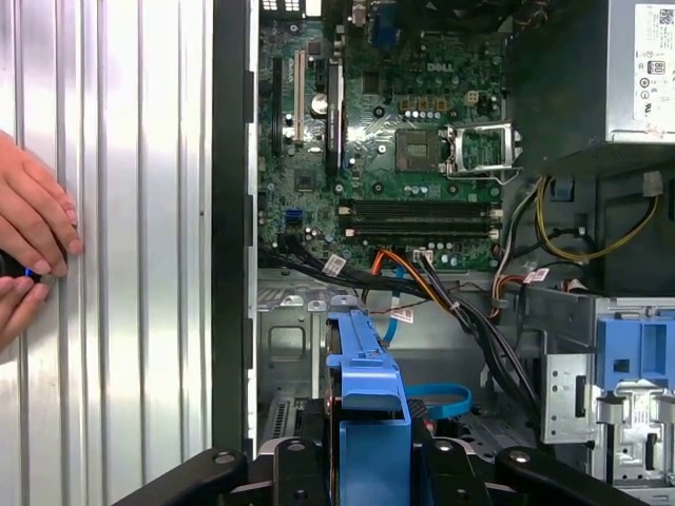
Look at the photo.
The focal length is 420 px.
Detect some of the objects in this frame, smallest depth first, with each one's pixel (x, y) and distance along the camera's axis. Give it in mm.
blue plastic drive bracket: [375, 424], 123 mm
blue plastic drive bracket: [643, 348], 271 mm
gray power supply: [593, 89], 293 mm
green motherboard: [352, 150], 412 mm

